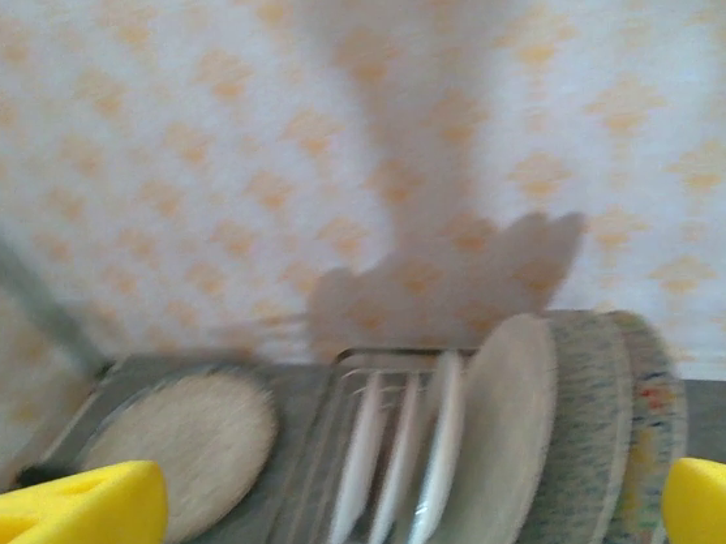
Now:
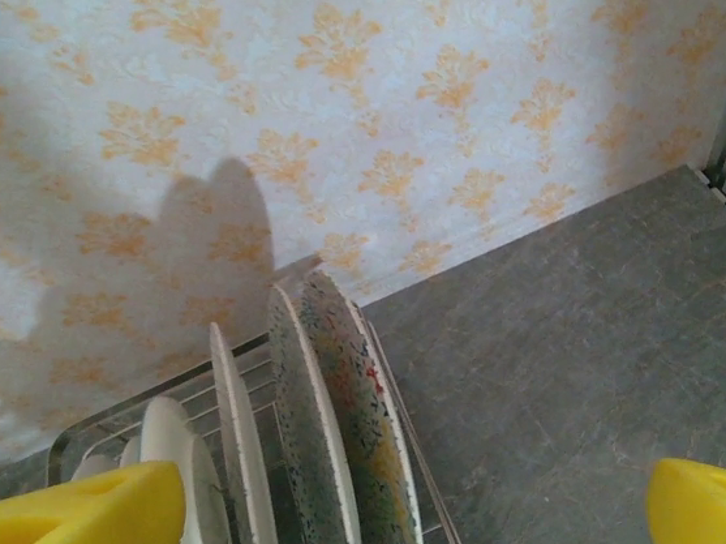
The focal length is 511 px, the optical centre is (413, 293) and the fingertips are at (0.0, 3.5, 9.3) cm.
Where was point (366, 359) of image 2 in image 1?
[647, 383]
